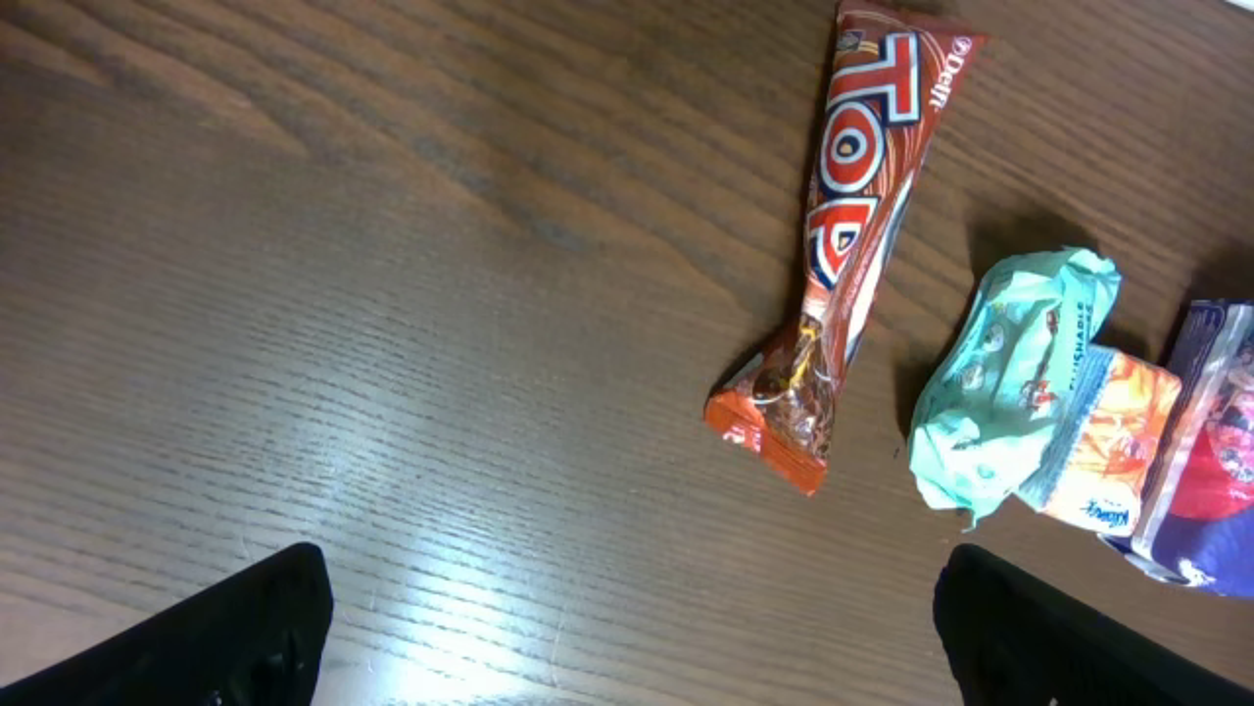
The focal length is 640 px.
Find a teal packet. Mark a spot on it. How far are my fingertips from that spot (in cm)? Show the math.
Where the fingertips would meet: pixel (626, 580), depth ≈ 9.5 cm
Teal packet: pixel (1000, 391), depth ≈ 24.2 cm
Ahead = object depth − fingertip depth = 24.2 − 9.5 = 14.7 cm
Right of the fingertips ≈ 14.1 cm
Down from the fingertips ≈ -2.0 cm
Distance = √(ahead² + right² + down²) = √(14.7² + 14.1² + (-2.0)²) = 20.5 cm
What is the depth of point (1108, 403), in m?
0.25
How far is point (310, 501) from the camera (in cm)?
23.8
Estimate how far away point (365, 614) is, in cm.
25.1
